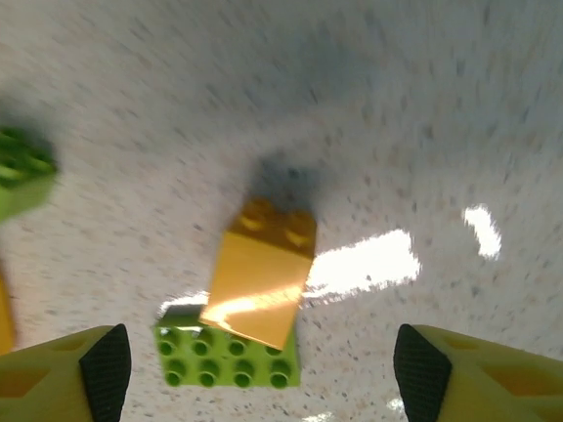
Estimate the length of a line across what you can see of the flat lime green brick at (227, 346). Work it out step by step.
True span ≈ 6.4 cm
Opposite edges: (155, 345), (298, 347)
Span in pixels = √((298 − 155)² + (347 − 345)²) = 143 px
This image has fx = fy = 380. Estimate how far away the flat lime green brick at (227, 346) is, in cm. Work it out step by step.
Depth = focal length × true span ÷ span in pixels = 380 × 6.4 ÷ 143 = 17.0 cm
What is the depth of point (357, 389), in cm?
17.1
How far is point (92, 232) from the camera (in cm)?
17.3
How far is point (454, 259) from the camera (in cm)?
14.7
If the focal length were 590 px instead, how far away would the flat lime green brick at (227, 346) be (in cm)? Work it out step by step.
Depth = focal length × true span ÷ span in pixels = 590 × 6.4 ÷ 143 = 26.4 cm
